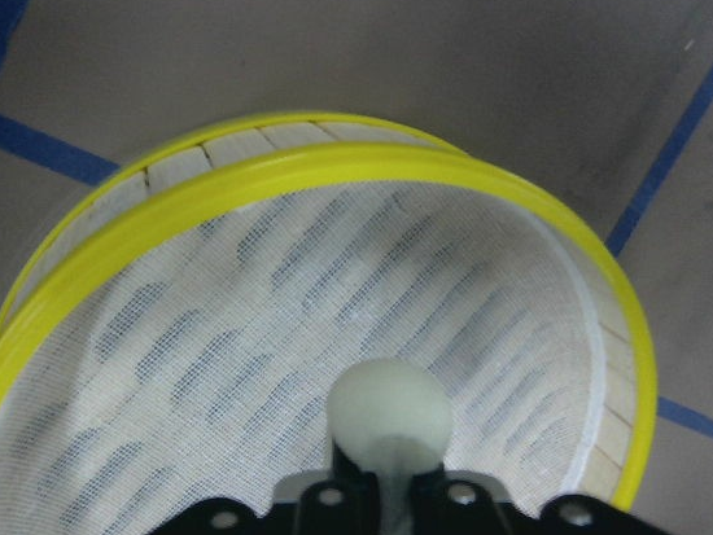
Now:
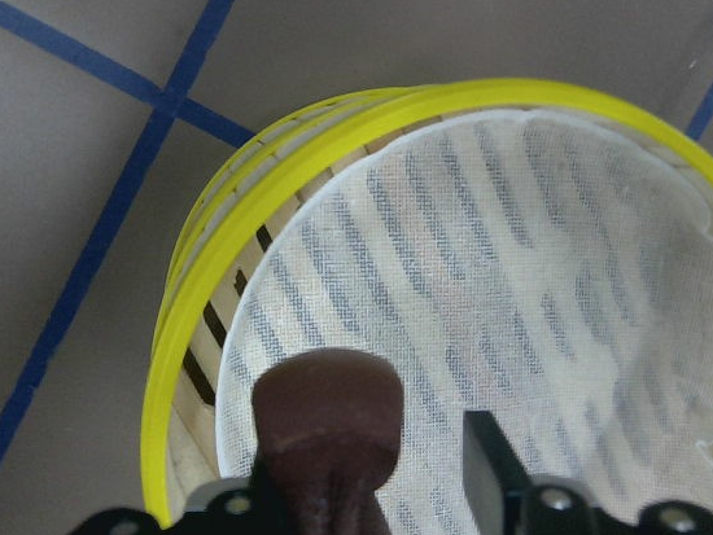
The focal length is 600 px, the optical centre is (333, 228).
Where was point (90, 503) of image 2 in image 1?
out of view
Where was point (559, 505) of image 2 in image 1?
on the gripper
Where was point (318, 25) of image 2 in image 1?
out of view
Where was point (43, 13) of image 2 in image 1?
out of view
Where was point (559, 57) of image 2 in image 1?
[523, 38]
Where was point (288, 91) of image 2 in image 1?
[143, 94]
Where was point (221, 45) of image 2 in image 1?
[31, 29]
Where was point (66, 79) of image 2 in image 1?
out of view
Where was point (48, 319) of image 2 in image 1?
out of view
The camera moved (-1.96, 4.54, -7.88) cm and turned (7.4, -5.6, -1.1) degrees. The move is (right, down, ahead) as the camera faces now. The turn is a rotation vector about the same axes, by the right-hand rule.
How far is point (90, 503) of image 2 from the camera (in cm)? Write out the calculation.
Match in image 1: out of view, so can't triangulate
Depth by eye ~ 30.0 cm
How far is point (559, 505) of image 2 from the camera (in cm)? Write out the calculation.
Match in image 1: it moves with the camera, so can't triangulate
Depth by eye ~ 10.9 cm
